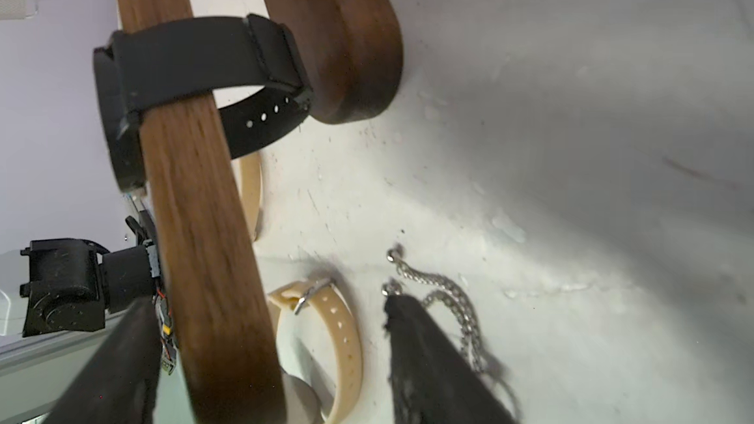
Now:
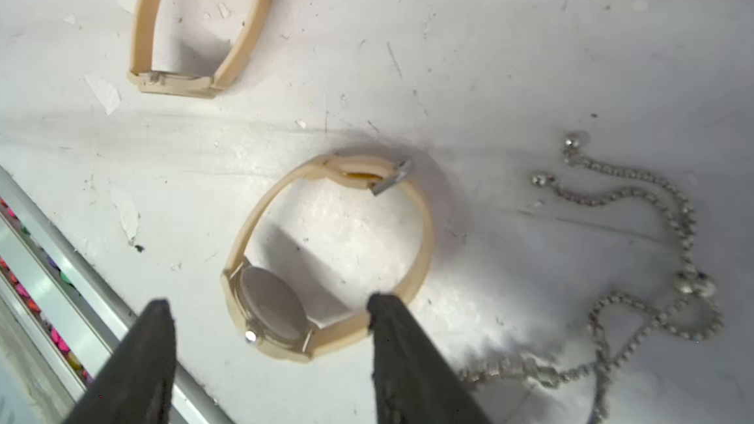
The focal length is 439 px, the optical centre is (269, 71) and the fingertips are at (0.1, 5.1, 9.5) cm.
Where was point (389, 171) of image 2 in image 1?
[302, 294]
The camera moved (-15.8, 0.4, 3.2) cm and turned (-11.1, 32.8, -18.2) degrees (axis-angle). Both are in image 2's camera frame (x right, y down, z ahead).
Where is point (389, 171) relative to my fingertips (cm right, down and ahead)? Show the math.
Same point in image 1: (302, 294)
Lens distortion: small
With the camera's turn undone = (302, 294) rotated by (11.1, -32.8, 18.2) degrees = (-27, 180)
Parallax in x = -27 − 389 = -416 px
Pixels from centre = -27 − 269 = -296 px
Depth = (focal length × move right − pixels from centre × move ahead) / parallax = (439 × (-15.8) − (-296) × 3.2) / (-416) = (-6936.2 − (-947.2)) / (-416) = -5989 / (-416) = 14.4 cm
Right of the camera ≈ 3.9 cm
Down from the camera ≈ 3.1 cm
Offset = (right, down, depth) − fingertips = (3.9, 3.1, 14.4) − (0.1, 5.1, 9.5) = (3.8, -2.0, 4.9) cm
Between the fingers? no
